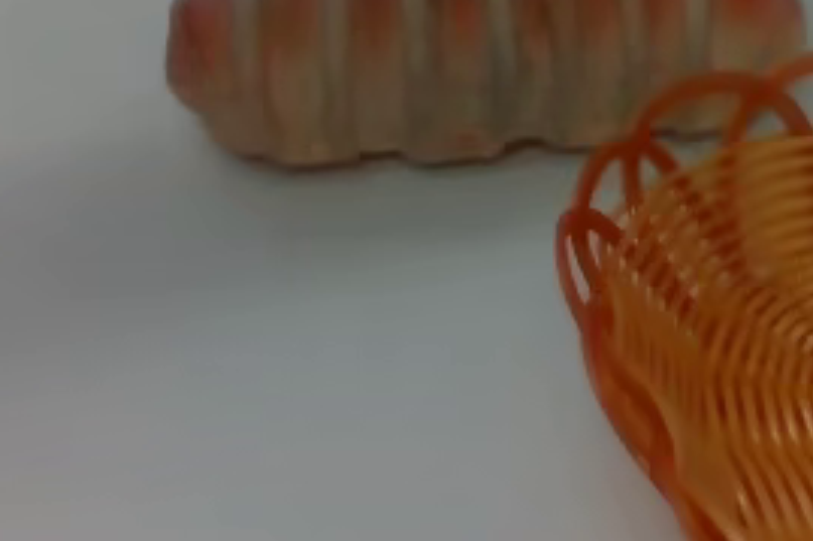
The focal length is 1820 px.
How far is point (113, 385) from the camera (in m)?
0.35
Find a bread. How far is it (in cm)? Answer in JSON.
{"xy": [485, 43], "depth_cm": 40.3}
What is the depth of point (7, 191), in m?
0.41
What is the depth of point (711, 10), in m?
0.41
